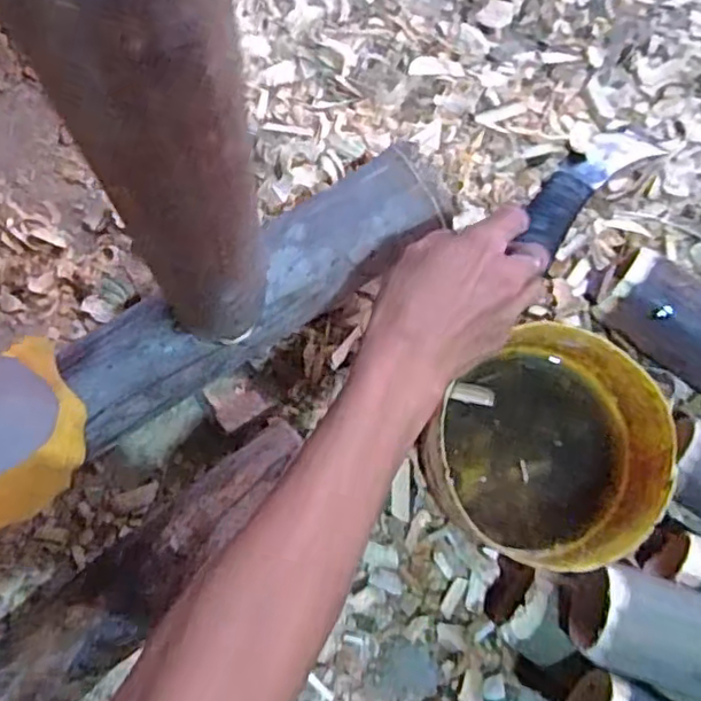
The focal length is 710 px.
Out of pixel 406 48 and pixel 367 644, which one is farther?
pixel 406 48

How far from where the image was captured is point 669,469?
0.456 m

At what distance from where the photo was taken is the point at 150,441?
53.5 cm

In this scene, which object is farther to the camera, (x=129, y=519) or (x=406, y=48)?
(x=406, y=48)

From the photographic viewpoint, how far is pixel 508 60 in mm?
596

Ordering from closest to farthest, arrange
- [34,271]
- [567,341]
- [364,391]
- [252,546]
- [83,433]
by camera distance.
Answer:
[252,546] → [364,391] → [83,433] → [567,341] → [34,271]

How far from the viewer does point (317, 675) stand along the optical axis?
50.2cm

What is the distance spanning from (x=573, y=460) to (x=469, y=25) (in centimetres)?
36.6

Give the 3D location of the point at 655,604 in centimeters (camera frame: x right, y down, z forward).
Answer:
(17.7, 14.8, 41.4)

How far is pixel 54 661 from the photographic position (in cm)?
44.5

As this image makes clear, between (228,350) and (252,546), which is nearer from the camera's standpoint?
(252,546)

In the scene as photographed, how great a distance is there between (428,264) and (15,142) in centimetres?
39.7

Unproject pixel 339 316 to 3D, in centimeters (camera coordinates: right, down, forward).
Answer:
(-0.9, -2.6, 53.8)

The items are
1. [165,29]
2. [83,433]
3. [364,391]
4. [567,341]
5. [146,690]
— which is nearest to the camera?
[165,29]

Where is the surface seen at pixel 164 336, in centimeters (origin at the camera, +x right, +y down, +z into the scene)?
(-11.9, -0.9, 45.3)

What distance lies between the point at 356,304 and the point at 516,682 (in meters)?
0.297

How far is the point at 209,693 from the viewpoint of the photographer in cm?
25.4

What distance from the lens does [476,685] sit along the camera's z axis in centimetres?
50.4

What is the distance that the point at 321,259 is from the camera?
464 millimetres

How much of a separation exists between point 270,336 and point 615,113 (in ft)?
1.120

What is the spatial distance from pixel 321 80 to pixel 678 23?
0.987ft

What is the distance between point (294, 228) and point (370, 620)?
284 millimetres

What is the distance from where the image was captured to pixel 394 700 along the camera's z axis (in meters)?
0.505
